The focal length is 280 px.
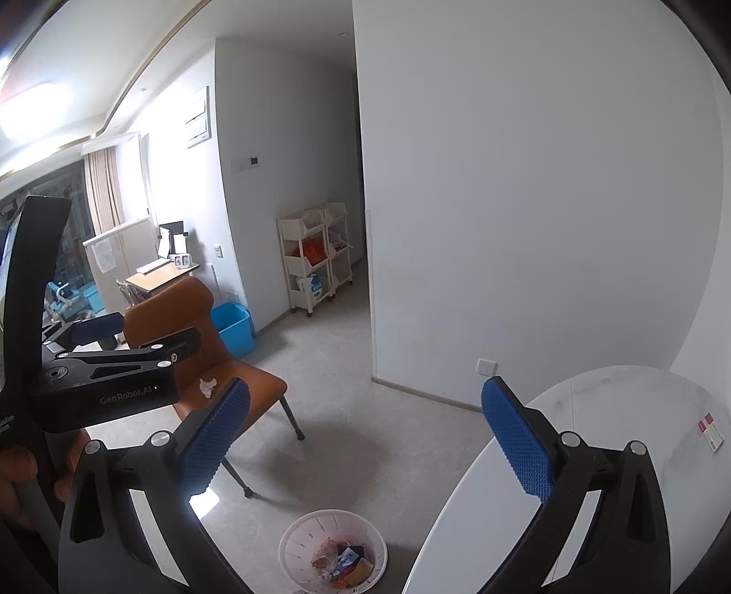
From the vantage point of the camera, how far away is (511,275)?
1.027m

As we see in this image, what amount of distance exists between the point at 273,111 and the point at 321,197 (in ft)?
3.219

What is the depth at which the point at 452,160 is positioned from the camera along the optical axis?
93.5 centimetres

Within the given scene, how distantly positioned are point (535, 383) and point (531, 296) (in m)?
0.481

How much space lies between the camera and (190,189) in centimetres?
180.1

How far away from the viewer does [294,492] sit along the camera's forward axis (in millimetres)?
1056

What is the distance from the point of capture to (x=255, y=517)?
921mm

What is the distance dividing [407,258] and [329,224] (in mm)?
1350

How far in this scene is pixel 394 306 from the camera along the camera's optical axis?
1.381 m

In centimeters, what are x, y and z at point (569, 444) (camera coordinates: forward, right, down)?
(6.6, 6.8, 4.8)

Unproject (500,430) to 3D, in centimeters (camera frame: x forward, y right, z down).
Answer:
(9.7, 5.6, 5.3)

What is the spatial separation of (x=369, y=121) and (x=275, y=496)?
1.711 metres

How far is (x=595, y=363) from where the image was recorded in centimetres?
96.0

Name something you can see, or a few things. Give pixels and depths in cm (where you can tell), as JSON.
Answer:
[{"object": "brown chair", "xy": [265, 388], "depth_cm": 107.8}, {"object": "white slotted waste basket", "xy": [297, 544]}, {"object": "white round table", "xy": [525, 529]}, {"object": "crumpled white tissue", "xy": [208, 386], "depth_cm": 103.6}, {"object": "red-and-white card", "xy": [711, 432]}]

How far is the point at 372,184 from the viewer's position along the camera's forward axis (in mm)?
1139

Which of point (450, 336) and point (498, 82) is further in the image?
point (450, 336)

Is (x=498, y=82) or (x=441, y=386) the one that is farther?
(x=441, y=386)

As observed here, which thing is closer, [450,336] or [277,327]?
[450,336]
